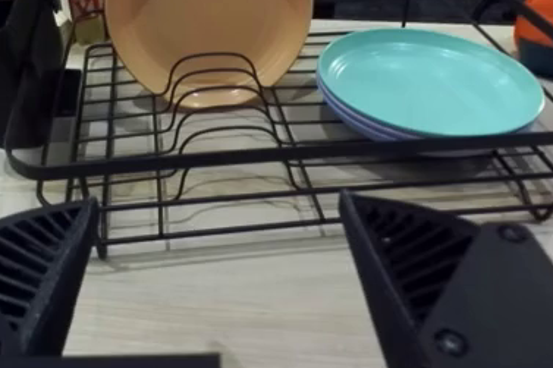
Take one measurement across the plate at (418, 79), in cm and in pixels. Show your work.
Physical size ≈ 17.2 cm
Edge pixels: (319, 69), (543, 97)
Size in pixels = sqrt((543 - 319)^2 + (97 - 69)^2) = 226 px
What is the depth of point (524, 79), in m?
0.435
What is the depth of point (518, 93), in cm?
43.1
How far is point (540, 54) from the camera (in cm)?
53.3
